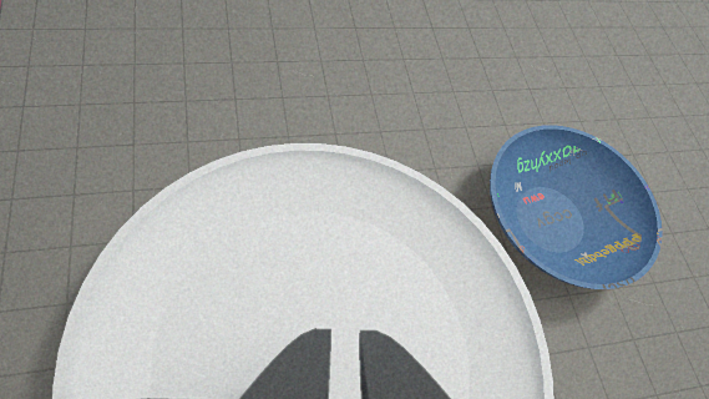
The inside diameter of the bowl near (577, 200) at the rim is 8.7 cm.
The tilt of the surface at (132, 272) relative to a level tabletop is 31°.
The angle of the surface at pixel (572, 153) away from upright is 45°.
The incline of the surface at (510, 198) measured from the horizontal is 34°.
